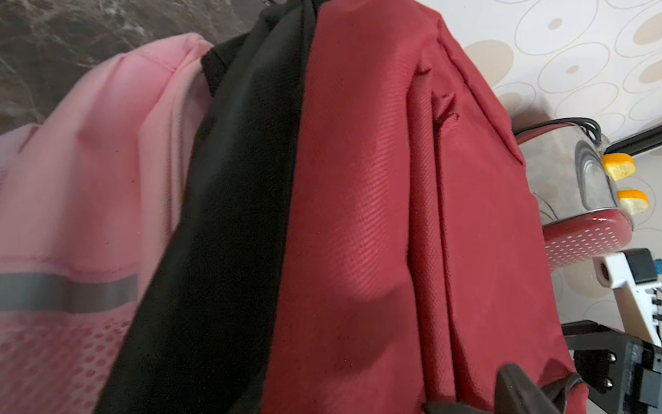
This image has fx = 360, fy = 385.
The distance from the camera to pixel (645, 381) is 11.1 inches.
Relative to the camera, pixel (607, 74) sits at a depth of 19.3 inches.
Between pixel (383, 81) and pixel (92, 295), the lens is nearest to pixel (383, 81).
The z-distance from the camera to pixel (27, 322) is 4.4 inches.
